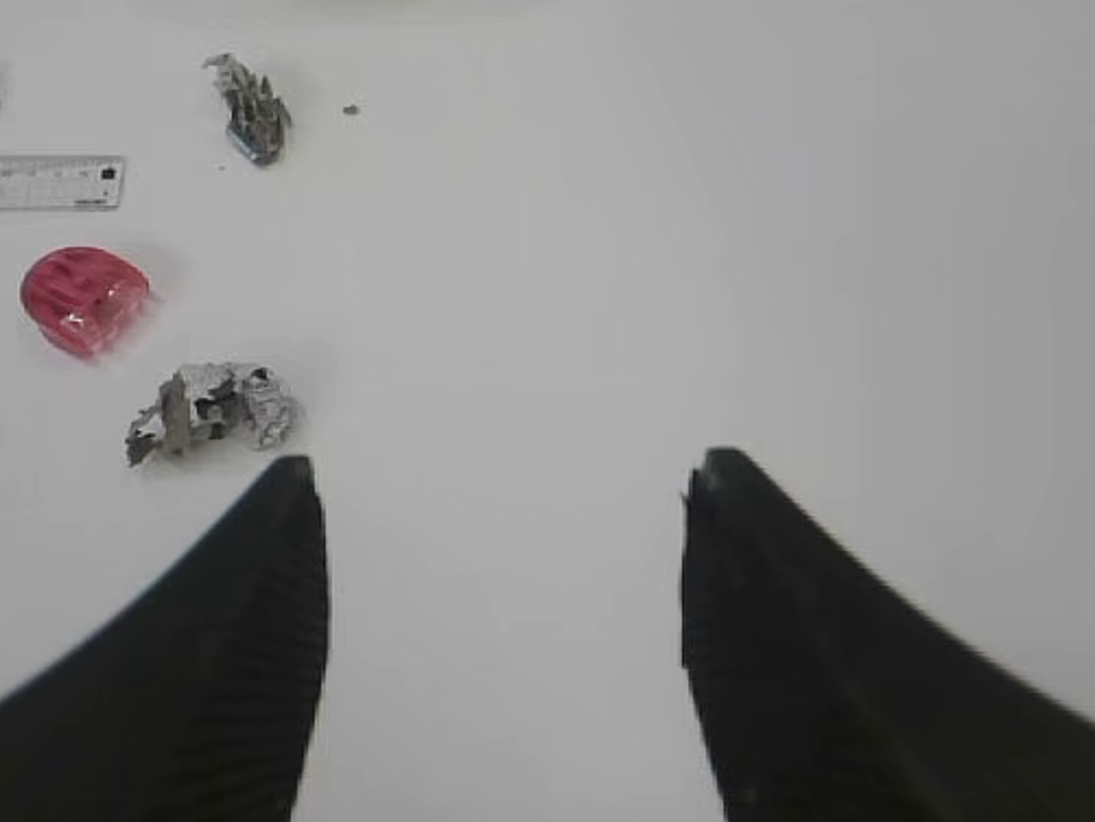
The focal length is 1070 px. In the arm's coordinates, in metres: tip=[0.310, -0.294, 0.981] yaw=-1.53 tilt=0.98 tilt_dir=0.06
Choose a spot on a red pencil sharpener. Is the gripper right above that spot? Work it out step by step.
Red pencil sharpener: pixel (79, 294)
Where the gripper would land: (517, 751)
Error right in the picture ≈ -0.157 m
Error up in the picture ≈ 0.159 m
Picture right, in the arm's axes = (cos(yaw), sin(yaw)) = (cos(-1.53), sin(-1.53)) = (0.041, -0.999)
Picture up, in the arm's axes = (-sin(yaw), cos(yaw)) = (0.999, 0.041)
Move = error right · picture right + error up · picture up = -0.157 · (0.041, -0.999) + 0.159 · (0.999, 0.041) = (0.152, 0.163) m
Target = tip + move = (0.310, -0.294) + (0.152, 0.163) = (0.462, -0.131) m
Distance to move = √(0.152² + 0.163²) = 0.223 m
Lined up (within 0.02 m)? 0.223 ≥ 0.02, so no
